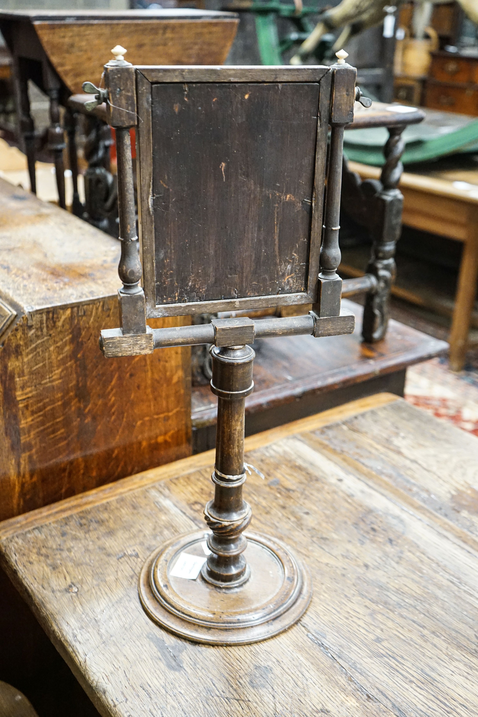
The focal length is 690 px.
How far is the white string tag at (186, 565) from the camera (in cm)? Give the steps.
Endpoints: (170, 575), (206, 558)
Physical size ≈ 6.3 cm
Size in the image = sqrt((206 - 170)^2 + (575 - 558)^2) = 40 px
Distance from the camera = focal length * physical size / size in the image = 690 * 6.3 / 40 = 108.7 cm
